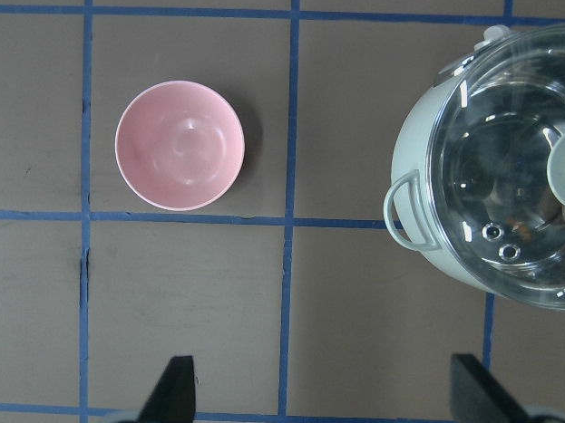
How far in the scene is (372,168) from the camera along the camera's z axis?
487 mm

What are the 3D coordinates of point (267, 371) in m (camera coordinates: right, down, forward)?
(-0.018, 0.192, 0.502)

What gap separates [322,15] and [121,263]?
1.223ft

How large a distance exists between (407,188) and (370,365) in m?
0.237

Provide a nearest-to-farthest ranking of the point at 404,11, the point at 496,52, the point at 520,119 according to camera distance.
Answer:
the point at 496,52
the point at 520,119
the point at 404,11

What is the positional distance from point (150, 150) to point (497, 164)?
0.376 metres

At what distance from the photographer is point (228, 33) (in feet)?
1.592

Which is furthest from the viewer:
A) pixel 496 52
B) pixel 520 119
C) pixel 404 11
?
pixel 404 11

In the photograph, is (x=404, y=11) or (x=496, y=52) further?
(x=404, y=11)

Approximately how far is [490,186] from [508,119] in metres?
0.071

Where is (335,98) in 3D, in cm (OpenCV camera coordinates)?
(6.1, -13.1, 48.5)

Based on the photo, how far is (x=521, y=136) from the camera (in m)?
0.436

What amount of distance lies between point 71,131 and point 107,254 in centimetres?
15.0

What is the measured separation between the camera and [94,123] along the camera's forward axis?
1.625 feet

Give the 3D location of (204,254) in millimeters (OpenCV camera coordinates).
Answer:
(-92, 50, 498)

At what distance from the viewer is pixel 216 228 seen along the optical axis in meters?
0.496

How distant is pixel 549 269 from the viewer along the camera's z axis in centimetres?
40.7

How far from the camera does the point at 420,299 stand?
1.614 feet

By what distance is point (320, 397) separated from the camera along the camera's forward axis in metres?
0.501

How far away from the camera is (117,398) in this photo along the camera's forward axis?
509mm

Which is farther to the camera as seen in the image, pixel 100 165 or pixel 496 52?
pixel 100 165

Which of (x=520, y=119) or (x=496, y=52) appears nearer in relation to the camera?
(x=496, y=52)

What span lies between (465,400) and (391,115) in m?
0.397
